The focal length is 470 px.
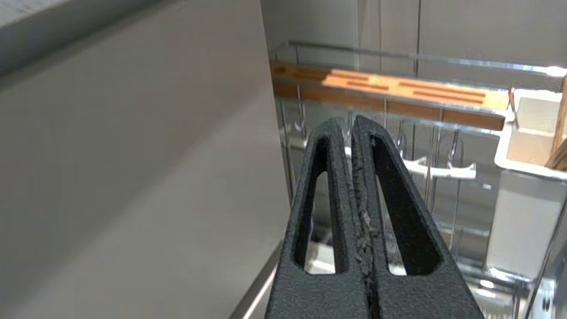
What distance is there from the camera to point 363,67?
0.754m

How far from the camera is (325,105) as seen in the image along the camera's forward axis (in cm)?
67.2

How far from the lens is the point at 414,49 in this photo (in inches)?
30.58

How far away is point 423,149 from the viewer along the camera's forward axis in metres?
0.637

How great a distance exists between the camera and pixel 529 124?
0.563 metres

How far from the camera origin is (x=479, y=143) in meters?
0.590

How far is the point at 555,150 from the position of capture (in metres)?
0.483
